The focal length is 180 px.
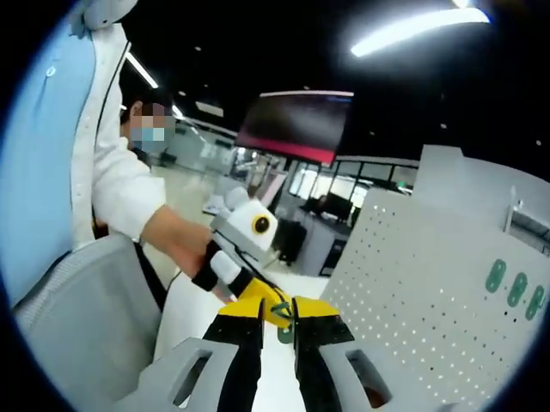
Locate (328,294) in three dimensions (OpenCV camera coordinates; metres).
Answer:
(0.121, 0.199, 0.394)

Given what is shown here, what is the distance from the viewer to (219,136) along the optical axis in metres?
4.79

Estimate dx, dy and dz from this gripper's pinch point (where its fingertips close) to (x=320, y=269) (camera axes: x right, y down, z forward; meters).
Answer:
(0.534, 0.681, 2.069)

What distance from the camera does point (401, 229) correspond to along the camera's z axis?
272mm

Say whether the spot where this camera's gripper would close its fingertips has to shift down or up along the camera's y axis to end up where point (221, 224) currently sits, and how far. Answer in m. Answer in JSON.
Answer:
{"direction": "up", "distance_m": 0.040}

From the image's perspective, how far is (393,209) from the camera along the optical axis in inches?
11.82

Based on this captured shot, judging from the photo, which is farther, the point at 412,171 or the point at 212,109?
the point at 212,109

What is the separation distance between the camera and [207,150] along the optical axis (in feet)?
15.72

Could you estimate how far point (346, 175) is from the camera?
4.78 m

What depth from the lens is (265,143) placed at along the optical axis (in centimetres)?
82.2

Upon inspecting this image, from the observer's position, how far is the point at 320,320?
7.5cm

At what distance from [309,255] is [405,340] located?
2.29 m

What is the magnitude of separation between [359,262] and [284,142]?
596 mm

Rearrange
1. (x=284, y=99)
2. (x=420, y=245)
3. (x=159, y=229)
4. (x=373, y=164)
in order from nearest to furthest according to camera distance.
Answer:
(x=159, y=229), (x=420, y=245), (x=284, y=99), (x=373, y=164)

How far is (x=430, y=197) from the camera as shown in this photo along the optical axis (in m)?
1.97

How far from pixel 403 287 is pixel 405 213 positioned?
5.17 inches

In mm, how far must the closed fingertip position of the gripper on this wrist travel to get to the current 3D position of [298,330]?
58

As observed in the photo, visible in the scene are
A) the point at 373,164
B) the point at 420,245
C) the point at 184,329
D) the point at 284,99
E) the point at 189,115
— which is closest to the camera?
the point at 420,245

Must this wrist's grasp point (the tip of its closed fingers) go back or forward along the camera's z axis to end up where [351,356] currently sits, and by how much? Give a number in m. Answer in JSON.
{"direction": "back", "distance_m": 0.079}

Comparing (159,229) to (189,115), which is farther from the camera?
(189,115)

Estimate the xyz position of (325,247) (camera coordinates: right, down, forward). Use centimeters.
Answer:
(59.3, 44.7, 221.3)

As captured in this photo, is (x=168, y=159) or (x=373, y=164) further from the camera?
(x=168, y=159)

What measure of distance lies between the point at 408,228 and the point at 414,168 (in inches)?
147.65

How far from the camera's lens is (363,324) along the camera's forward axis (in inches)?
10.87

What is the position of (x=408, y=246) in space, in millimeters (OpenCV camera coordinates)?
(223, 59, 249)

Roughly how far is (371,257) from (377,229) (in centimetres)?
5.6

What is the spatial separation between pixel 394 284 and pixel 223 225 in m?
0.29
